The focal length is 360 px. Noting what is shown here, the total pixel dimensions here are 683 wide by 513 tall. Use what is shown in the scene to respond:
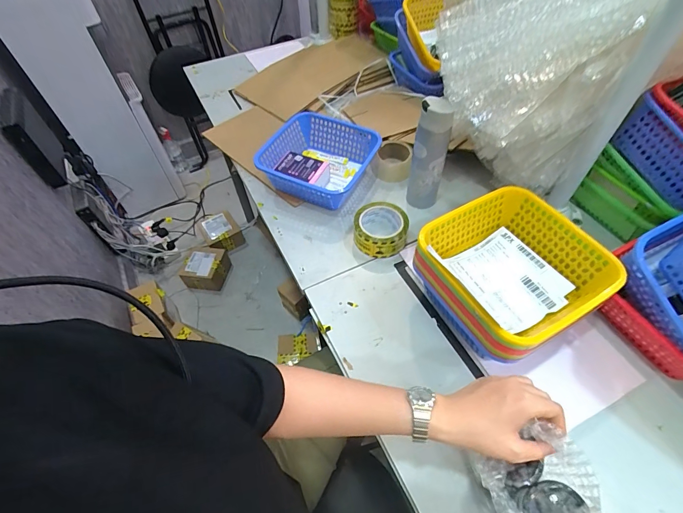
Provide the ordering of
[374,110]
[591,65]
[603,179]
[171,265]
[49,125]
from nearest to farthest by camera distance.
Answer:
[591,65] < [603,179] < [374,110] < [49,125] < [171,265]

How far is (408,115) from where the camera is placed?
100.0 cm

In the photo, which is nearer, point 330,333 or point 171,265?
point 330,333

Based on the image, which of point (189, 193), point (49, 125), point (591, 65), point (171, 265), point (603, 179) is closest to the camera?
point (591, 65)

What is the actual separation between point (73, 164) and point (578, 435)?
173.8 centimetres

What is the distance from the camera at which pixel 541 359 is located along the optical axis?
564 mm

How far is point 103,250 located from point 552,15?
4.895 ft

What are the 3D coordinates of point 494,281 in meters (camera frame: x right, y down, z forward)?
(0.245, 0.039, 0.568)

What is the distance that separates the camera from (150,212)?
70.72 inches

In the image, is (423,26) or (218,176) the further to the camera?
(218,176)

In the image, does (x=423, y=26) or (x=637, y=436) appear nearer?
(x=637, y=436)

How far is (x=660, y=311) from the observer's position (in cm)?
49.9

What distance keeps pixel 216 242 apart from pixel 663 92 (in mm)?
1488

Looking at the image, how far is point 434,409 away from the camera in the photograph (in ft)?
1.188

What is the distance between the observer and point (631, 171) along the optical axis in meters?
0.627

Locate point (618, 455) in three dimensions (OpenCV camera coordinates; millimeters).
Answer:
(379, 272, 488)

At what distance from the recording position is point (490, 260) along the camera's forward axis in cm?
59.4

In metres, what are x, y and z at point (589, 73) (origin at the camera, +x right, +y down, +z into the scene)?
(0.348, -0.256, 0.498)

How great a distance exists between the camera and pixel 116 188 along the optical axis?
1.625 metres

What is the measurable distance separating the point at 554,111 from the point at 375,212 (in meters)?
0.337

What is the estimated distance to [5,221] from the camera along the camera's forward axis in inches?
32.12

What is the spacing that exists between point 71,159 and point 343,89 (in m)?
1.094

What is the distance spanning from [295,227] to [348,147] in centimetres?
25.8
